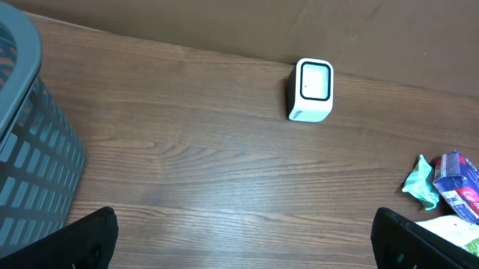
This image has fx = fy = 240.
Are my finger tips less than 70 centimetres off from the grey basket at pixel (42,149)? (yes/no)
yes
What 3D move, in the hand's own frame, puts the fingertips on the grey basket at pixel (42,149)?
left 23.6 centimetres, down 6.9 centimetres and forward 17.7 centimetres
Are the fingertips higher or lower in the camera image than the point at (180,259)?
higher
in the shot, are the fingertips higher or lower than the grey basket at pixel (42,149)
lower
